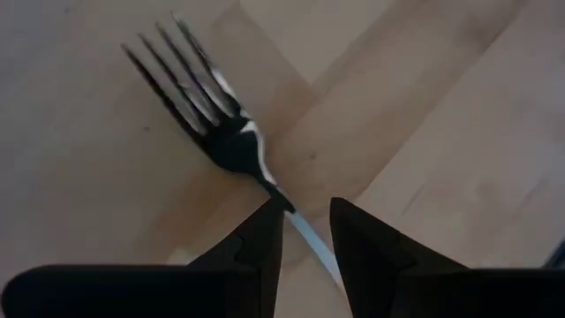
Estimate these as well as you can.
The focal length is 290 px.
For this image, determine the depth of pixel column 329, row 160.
Looks like 12.4 centimeters.
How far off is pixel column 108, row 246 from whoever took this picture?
It's roughly 10.0 centimeters from the lens.
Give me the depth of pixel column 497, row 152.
15.9 centimeters or so.
